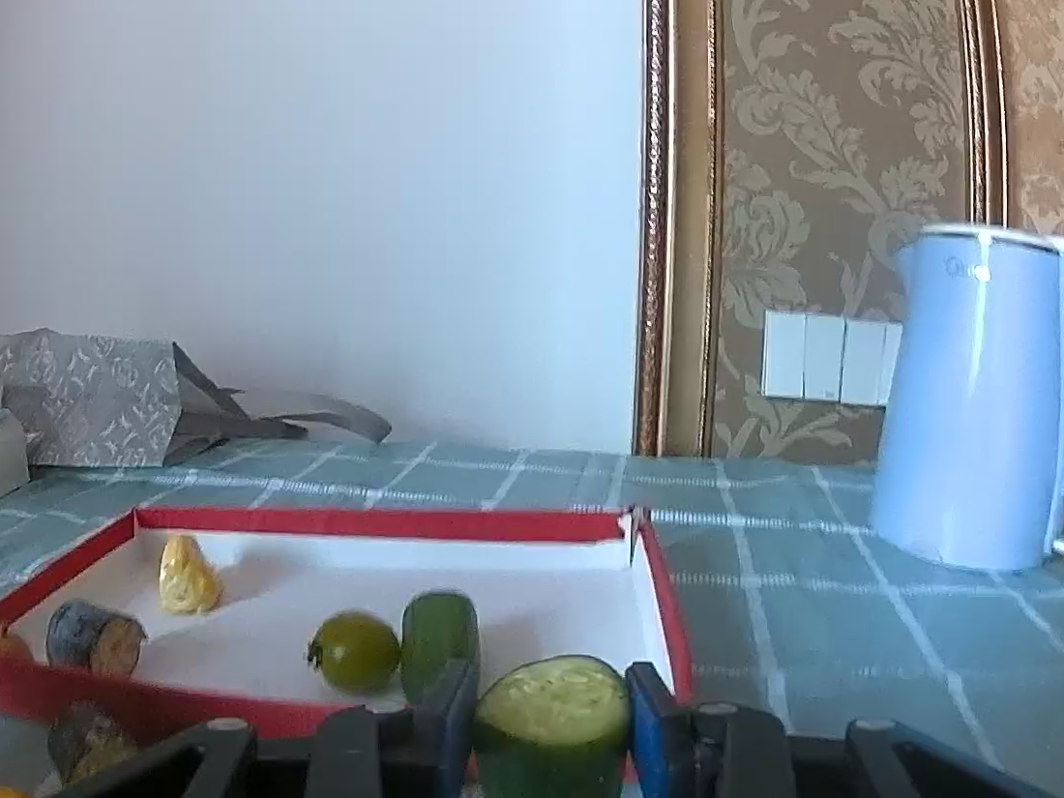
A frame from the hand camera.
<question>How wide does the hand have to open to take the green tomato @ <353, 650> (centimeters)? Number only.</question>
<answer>3.7</answer>
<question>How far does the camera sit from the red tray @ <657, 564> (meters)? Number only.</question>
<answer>0.350</answer>
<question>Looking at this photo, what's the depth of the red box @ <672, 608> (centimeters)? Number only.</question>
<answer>29.7</answer>
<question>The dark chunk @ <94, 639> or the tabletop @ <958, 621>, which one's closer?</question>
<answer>dark chunk</answer>
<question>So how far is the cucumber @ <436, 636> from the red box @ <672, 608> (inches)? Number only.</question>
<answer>3.9</answer>
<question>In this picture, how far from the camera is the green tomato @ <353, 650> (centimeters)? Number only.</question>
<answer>27.8</answer>
